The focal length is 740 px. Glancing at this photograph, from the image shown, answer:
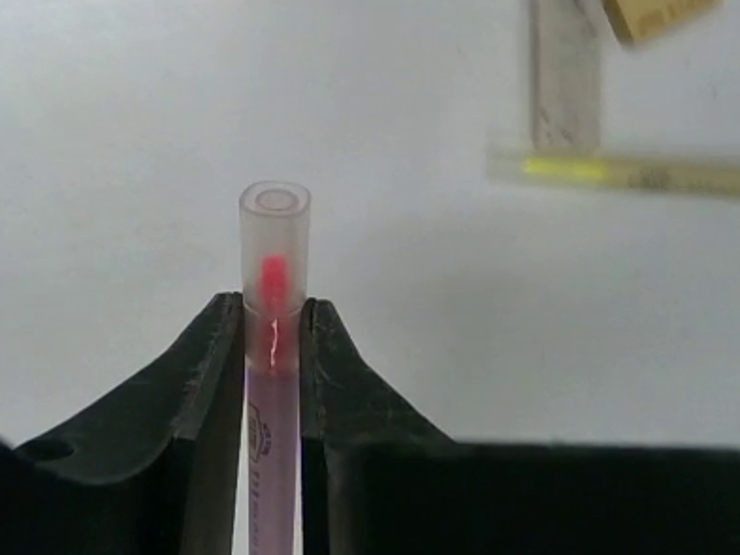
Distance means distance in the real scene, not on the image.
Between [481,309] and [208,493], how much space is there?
19.0cm

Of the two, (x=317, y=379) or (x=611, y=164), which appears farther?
(x=611, y=164)

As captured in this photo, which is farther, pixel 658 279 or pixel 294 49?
pixel 658 279

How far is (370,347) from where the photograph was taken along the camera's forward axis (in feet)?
0.886

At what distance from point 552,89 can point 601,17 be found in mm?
27

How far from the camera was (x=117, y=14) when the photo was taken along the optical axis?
0.763 ft

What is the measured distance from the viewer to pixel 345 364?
0.350ft

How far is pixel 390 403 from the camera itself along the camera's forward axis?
9.3cm

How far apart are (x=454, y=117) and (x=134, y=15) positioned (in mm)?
113

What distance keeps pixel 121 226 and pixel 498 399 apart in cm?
15.0

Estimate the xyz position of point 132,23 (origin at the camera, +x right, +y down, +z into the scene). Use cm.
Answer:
(-7.9, -8.5, 23.4)

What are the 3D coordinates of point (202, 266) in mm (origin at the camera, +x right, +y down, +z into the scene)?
(-59, -4, 256)

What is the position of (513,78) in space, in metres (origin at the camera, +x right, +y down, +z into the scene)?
(0.048, -0.068, 0.252)

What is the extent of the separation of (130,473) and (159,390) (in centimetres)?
3.6

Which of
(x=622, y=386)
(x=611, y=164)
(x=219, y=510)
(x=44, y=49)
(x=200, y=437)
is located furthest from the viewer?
(x=622, y=386)

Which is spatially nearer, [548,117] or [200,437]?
[200,437]

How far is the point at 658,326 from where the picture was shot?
280 millimetres

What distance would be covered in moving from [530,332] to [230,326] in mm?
172

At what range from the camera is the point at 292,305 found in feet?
0.469

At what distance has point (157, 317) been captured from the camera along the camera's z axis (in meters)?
0.259

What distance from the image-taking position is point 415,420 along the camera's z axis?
89 millimetres

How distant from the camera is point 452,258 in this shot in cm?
26.5

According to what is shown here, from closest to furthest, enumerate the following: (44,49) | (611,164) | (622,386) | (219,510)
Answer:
(219,510), (44,49), (611,164), (622,386)
